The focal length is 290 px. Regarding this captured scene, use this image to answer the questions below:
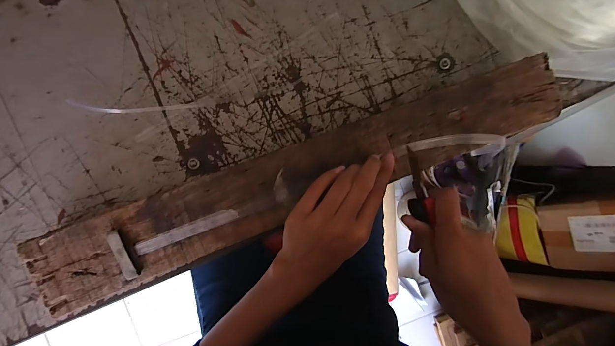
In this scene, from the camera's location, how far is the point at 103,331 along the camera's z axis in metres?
1.101

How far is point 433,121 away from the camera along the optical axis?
0.280 m

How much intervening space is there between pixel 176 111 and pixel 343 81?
181 mm

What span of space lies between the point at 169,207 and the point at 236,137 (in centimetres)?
9.9

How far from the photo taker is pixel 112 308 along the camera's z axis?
43.00 inches

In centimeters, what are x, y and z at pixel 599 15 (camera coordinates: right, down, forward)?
(30.4, -16.4, 30.0)

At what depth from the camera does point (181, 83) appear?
30.0 centimetres

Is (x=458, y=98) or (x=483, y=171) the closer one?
(x=458, y=98)

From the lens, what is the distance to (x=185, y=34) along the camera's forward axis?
30.0cm

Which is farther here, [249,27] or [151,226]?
[249,27]

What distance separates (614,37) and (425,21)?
198mm

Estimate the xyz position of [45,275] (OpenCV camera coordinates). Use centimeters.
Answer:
(-22.1, 8.7, 24.3)

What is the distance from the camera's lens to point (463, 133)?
0.285 meters

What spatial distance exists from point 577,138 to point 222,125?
1106 mm

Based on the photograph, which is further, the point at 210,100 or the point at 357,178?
the point at 210,100

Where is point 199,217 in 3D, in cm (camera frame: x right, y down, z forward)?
(-9.6, 4.0, 25.7)

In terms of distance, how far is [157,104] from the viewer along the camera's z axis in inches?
11.72

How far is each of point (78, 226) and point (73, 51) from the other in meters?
0.178

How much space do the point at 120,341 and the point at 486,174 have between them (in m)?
1.485

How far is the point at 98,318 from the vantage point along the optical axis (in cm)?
109.2

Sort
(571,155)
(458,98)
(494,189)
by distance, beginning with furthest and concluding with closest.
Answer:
(571,155) → (494,189) → (458,98)

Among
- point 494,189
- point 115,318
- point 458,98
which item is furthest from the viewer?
point 115,318

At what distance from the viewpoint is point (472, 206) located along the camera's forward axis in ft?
3.389
